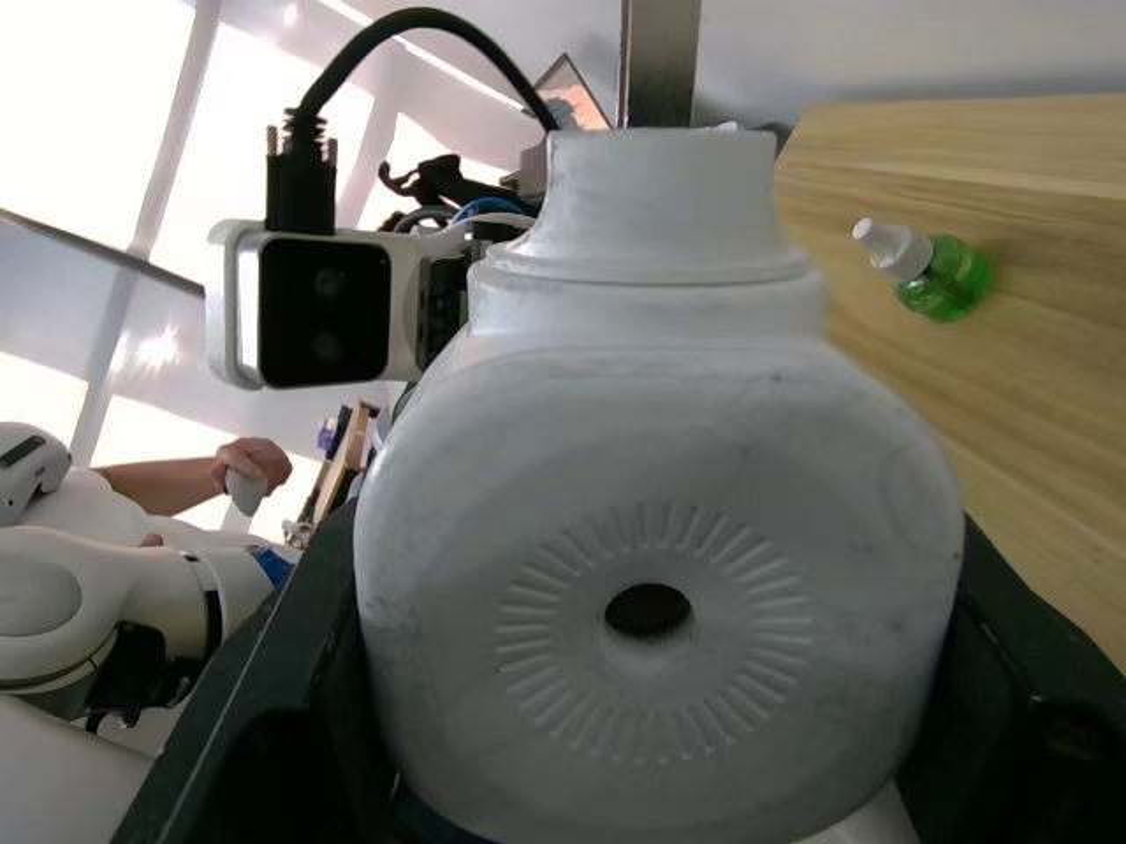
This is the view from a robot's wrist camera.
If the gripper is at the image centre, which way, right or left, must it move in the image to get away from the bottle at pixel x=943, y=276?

left

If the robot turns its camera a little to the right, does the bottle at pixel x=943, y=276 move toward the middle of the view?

yes

